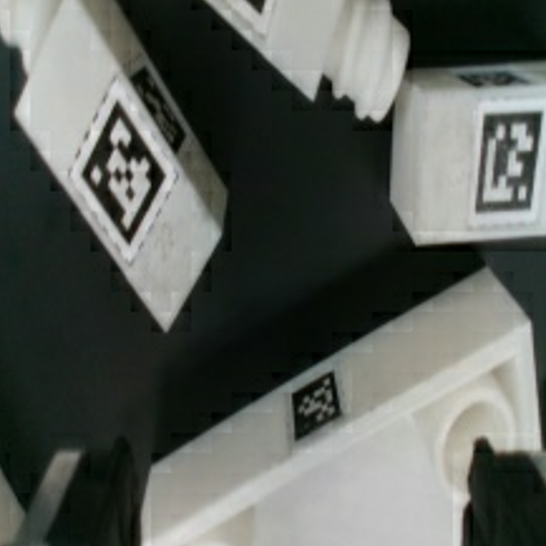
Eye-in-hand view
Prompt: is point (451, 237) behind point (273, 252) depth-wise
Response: No

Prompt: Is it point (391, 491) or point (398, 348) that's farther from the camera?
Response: Point (391, 491)

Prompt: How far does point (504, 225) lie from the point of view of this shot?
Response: About 138 mm

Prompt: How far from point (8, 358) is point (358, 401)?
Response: About 152 mm

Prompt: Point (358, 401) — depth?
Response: About 158 mm

